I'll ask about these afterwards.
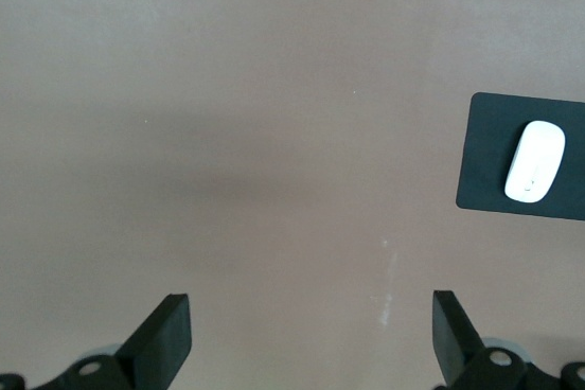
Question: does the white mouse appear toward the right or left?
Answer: right

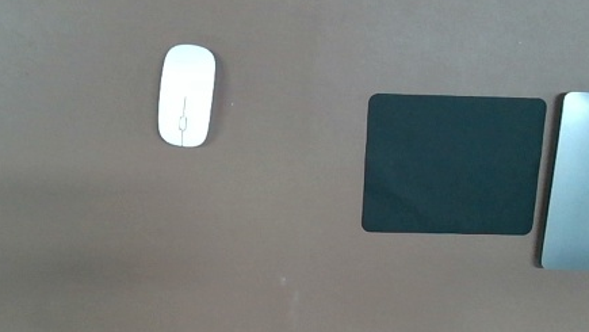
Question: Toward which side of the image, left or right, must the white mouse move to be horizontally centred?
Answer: right

